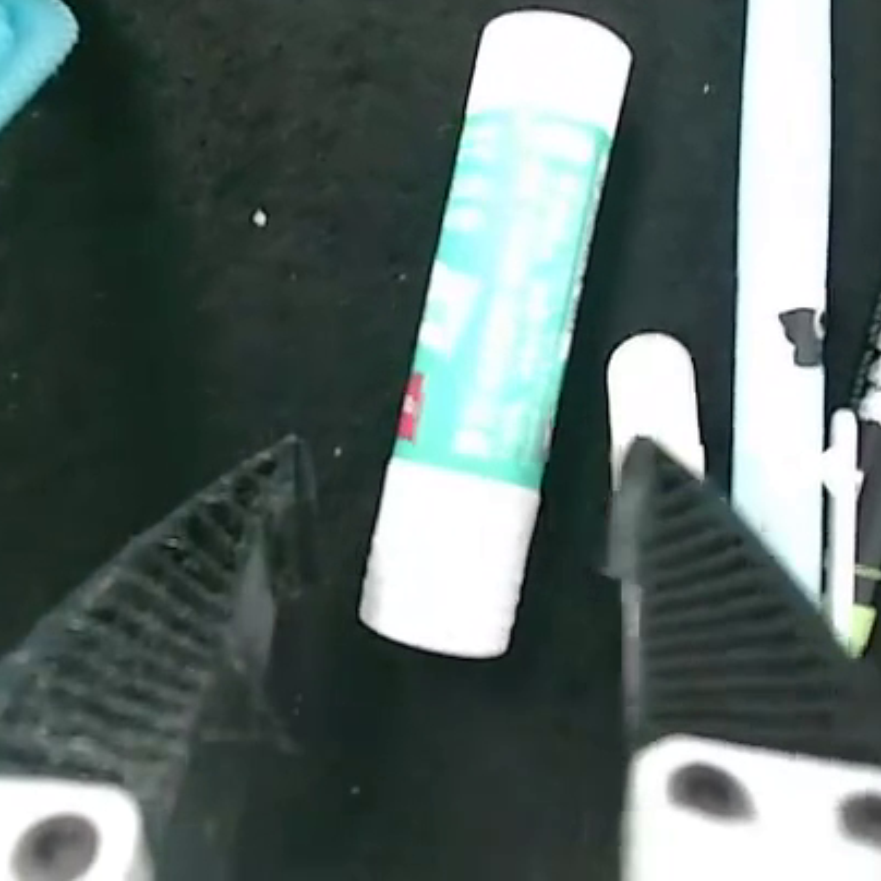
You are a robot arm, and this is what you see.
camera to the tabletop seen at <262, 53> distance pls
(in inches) 6.1 inches.
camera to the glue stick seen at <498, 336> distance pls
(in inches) 5.2 inches.
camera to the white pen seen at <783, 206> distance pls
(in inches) 5.4 inches.
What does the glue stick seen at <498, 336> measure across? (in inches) 0.8 inches.
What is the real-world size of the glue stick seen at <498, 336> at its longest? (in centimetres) 8.8 centimetres.
